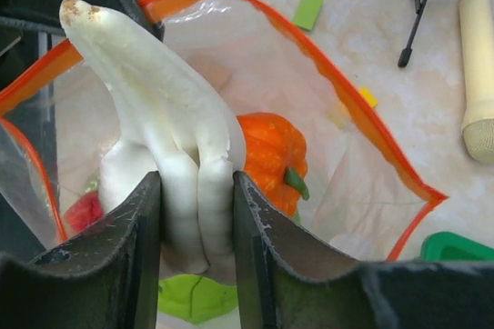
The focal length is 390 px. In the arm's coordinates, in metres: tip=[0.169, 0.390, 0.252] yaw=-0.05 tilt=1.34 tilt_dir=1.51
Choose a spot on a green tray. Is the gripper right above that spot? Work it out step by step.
Green tray: at (447, 246)
Spot straight below the gripper: (199, 180)
Gap right in the picture ~ 0.202 m
Gap up in the picture ~ 0.007 m, after correcting for the viewing angle (in raw pixels, the point is below the landing spot)
Picture right, in the arm's axes = (cos(yaw), sin(yaw)) = (cos(-0.05), sin(-0.05)) = (0.999, -0.050)
Picture up, in the arm's axes = (-sin(yaw), cos(yaw)) = (0.050, 0.999)
Move = gap right * picture right + gap up * picture up = 0.202 * (0.999, -0.050) + 0.007 * (0.050, 0.999) = (0.202, -0.003) m
Goal = tip + move = (0.169, 0.390) + (0.202, -0.003) = (0.371, 0.387) m
Distance to move = sqrt(0.202**2 + (-0.003)**2) = 0.202 m
Lined up (within 0.02 m)? 0.202 >= 0.02, so no
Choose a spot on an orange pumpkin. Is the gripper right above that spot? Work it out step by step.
Orange pumpkin: at (276, 159)
Spot straight below the gripper: (199, 180)
Gap right in the picture ~ 0.047 m
Gap up in the picture ~ 0.041 m
Picture right, in the arm's axes = (cos(yaw), sin(yaw)) = (cos(-0.05), sin(-0.05)) = (0.999, -0.050)
Picture up, in the arm's axes = (-sin(yaw), cos(yaw)) = (0.050, 0.999)
Move = gap right * picture right + gap up * picture up = 0.047 * (0.999, -0.050) + 0.041 * (0.050, 0.999) = (0.049, 0.039) m
Goal = tip + move = (0.169, 0.390) + (0.049, 0.039) = (0.218, 0.429) m
Distance to move = sqrt(0.049**2 + 0.039**2) = 0.063 m
Lined up (within 0.02 m)? 0.063 >= 0.02, so no
